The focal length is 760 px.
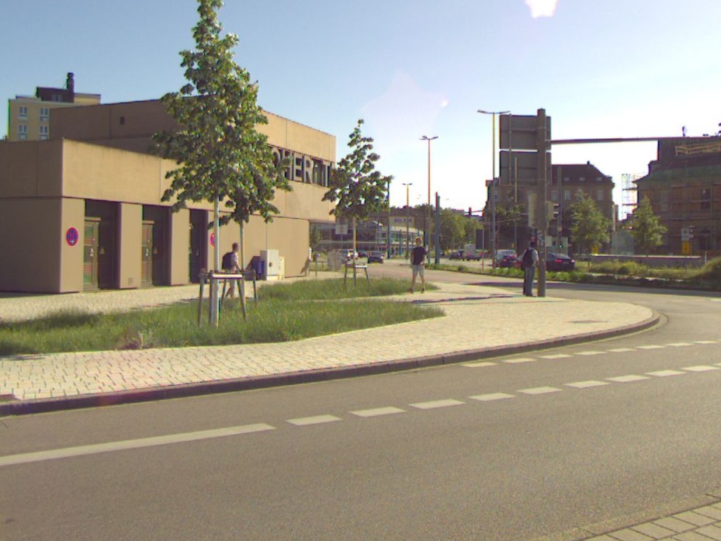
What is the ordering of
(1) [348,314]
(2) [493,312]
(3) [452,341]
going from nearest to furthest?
(3) [452,341]
(1) [348,314]
(2) [493,312]

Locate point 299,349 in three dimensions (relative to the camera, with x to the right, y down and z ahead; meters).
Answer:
(-0.83, 1.00, 10.15)

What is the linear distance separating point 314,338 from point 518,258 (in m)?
15.6

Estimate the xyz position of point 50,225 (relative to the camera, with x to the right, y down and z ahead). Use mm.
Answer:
(-9396, -1291, 22518)

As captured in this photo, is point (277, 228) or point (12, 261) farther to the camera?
point (277, 228)

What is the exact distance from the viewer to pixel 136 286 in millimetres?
24336

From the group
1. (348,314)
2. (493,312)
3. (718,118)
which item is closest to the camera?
(348,314)

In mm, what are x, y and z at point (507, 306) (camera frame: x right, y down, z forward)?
(3484, 811, 18731)

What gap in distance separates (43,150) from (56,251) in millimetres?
3002

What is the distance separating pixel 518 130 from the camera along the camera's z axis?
26.8m

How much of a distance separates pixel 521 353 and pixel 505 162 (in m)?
16.8

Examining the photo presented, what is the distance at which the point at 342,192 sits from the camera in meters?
26.8

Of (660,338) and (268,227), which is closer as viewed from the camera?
(660,338)

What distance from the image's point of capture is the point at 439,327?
13402mm

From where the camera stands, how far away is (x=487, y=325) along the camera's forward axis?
13664 mm

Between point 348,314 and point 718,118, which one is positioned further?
point 718,118

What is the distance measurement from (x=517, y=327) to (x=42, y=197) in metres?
15.8

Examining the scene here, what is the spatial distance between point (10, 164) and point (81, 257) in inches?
139

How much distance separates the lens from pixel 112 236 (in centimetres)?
2513

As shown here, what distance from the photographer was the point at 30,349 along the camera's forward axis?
1054cm

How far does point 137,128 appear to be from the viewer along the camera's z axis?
32.2 meters

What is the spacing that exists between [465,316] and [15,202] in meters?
15.1

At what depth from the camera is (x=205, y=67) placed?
13.0 metres
